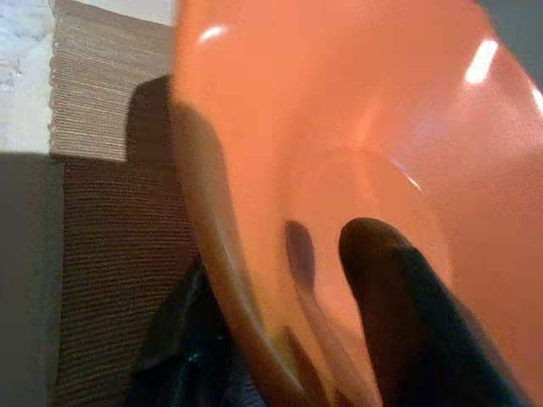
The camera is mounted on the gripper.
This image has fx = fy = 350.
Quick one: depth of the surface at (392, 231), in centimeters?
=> 9.1 cm.
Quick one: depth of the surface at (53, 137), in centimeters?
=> 11.4 cm.
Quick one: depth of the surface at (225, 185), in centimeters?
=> 6.6 cm.
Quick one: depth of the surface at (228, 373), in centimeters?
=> 6.4 cm.
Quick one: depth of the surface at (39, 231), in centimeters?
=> 9.8 cm.
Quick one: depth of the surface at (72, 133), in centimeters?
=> 11.8 cm.
